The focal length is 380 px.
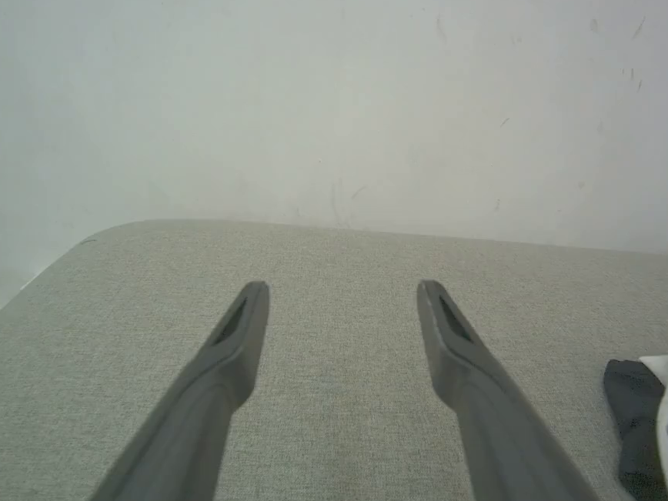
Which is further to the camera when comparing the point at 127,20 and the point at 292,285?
the point at 127,20

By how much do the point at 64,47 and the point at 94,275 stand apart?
357 mm

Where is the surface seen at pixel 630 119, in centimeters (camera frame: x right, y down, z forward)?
(44.0, -19.4, 51.9)

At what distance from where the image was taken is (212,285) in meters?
0.348

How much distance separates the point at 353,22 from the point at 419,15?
0.085m

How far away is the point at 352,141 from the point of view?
552mm

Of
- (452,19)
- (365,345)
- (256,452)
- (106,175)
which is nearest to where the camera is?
(256,452)

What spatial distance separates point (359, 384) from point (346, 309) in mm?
72

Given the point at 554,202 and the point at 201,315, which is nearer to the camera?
the point at 201,315

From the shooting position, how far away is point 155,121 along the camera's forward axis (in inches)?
21.69

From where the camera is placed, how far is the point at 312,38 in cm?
48.8

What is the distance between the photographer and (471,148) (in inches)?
21.60

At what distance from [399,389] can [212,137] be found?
461 millimetres

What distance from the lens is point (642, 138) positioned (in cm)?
53.0

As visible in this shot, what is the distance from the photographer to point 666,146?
536 millimetres

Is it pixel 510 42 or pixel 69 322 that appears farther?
pixel 510 42

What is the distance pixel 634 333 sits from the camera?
0.305 metres

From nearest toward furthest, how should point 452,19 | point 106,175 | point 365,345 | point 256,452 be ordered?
point 256,452 < point 365,345 < point 452,19 < point 106,175

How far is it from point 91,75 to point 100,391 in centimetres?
46.7

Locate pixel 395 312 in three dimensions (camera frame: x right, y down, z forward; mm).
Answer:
(50, 51, 306)

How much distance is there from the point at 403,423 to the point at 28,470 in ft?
0.695

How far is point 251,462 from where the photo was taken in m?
0.210

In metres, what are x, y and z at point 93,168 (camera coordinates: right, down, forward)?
(-0.371, -0.126, 0.594)
